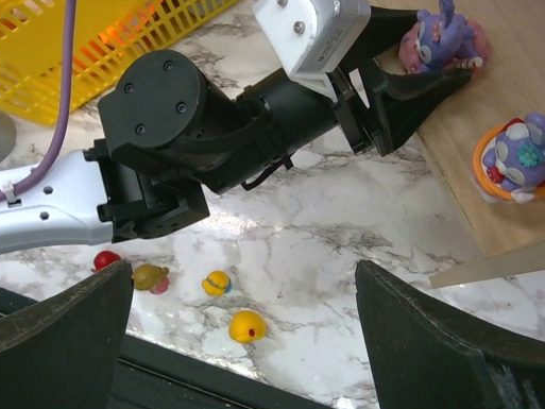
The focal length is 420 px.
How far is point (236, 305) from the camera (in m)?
0.544
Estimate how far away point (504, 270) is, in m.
0.280
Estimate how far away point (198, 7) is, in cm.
59.4
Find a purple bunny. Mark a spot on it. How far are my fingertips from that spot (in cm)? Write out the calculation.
Where the fingertips would meet: pixel (241, 270), depth ≈ 14.9 cm
Purple bunny: pixel (526, 158), depth ≈ 23.4 cm
Forward = object depth - fingertip depth = 23.4 - 14.9 = 8.5 cm
Right of the fingertips ≈ 15.8 cm
Down from the fingertips ≈ -5.1 cm
Straight-line distance = √(forward² + right² + down²) = √(8.5² + 15.8² + (-5.1)²) = 18.7 cm
